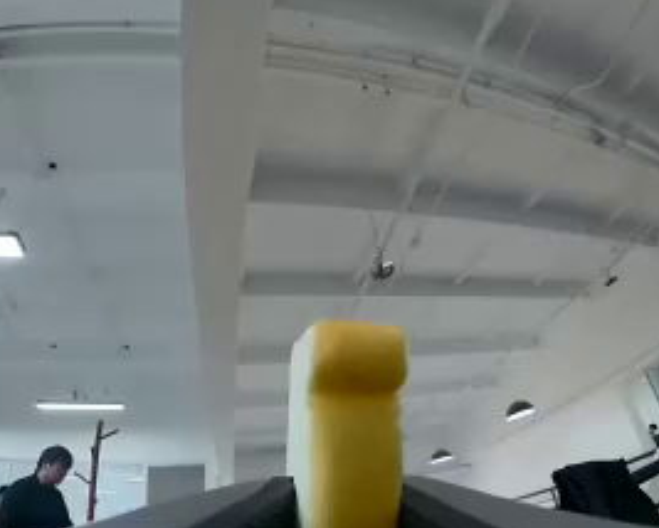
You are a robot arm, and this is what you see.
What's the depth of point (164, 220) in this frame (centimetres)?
approx. 327.0 cm

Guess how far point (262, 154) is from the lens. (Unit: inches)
approx. 116.4 in

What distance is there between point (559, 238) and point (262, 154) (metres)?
approx. 3.882 m

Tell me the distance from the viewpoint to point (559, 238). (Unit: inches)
approx. 175.6 in

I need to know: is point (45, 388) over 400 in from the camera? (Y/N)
N

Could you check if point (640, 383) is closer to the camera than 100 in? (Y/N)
N

